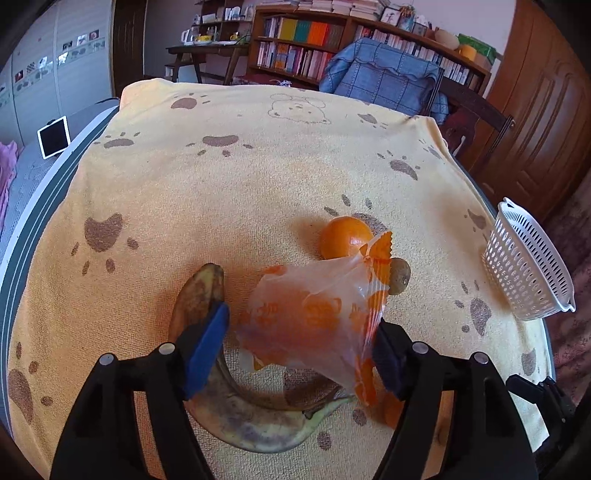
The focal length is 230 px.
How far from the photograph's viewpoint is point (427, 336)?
0.150 m

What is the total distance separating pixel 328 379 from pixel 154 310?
0.389 feet

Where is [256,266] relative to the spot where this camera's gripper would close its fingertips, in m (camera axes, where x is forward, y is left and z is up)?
(0.027, 0.026, 0.019)

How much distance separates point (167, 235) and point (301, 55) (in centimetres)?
165.9

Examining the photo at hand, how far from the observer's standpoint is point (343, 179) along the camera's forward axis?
9.22 inches

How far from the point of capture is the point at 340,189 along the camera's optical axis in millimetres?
224

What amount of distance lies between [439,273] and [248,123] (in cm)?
28.7

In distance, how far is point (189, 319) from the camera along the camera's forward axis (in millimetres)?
105

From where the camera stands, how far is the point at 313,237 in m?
0.183

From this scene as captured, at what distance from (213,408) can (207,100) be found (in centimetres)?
38.2

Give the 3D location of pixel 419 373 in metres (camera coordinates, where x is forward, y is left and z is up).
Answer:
(0.056, -0.040, -0.042)

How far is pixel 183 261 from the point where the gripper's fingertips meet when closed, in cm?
8.2

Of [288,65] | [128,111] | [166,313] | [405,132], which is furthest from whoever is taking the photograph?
[288,65]

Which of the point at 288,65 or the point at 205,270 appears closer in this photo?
the point at 205,270

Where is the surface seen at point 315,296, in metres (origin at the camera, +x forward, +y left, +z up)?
(0.091, -0.009, -0.022)

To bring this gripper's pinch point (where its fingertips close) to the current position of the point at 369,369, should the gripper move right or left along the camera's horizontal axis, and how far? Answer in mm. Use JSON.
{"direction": "right", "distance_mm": 30}

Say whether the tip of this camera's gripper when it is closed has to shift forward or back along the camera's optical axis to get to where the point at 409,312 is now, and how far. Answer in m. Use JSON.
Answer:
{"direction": "forward", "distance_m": 0.030}

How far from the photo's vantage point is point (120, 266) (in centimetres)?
13.2

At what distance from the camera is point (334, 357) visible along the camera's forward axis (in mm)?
79

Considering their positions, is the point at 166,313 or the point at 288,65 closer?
the point at 166,313

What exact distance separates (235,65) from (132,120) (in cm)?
164.1

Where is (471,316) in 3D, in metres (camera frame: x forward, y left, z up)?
(0.168, -0.179, -0.073)

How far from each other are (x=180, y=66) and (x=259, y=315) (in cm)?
298.9

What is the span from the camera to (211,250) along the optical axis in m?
0.157

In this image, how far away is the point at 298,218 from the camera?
0.623ft

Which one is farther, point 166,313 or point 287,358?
point 166,313

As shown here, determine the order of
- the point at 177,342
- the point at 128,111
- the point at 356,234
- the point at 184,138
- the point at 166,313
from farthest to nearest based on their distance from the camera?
the point at 128,111, the point at 184,138, the point at 356,234, the point at 166,313, the point at 177,342
